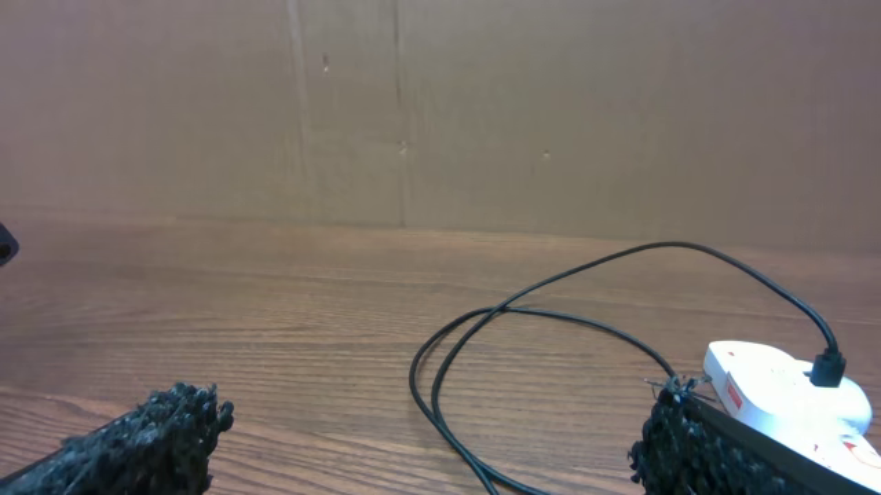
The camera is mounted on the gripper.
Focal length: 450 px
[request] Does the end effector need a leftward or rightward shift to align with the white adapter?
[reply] right
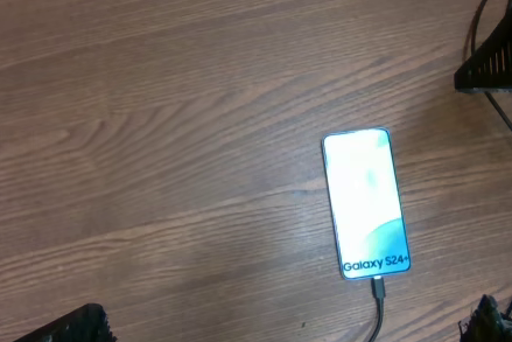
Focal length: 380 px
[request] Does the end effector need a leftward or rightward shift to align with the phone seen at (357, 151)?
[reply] right
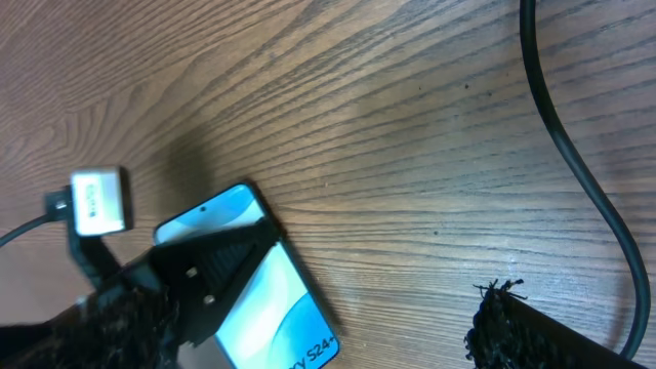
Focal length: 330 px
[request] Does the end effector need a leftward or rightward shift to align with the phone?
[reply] left
